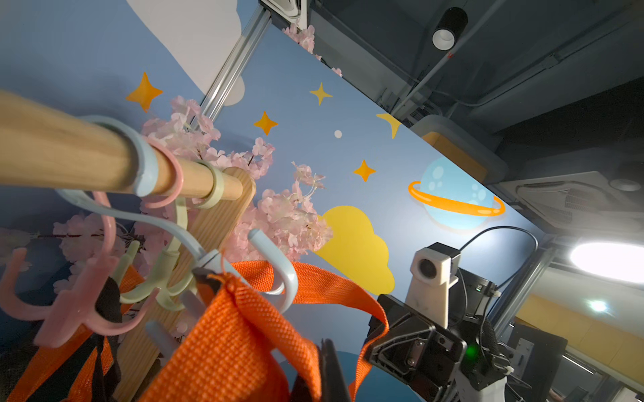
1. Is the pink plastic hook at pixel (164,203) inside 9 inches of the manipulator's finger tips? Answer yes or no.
Yes
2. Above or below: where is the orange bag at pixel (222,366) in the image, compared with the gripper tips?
Below
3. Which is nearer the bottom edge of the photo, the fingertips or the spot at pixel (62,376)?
The spot at pixel (62,376)
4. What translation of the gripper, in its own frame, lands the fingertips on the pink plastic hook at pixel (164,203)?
Left: 3.9 inches, then up: 1.2 inches, then forward: 2.8 inches
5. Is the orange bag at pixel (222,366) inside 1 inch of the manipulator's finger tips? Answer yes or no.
No
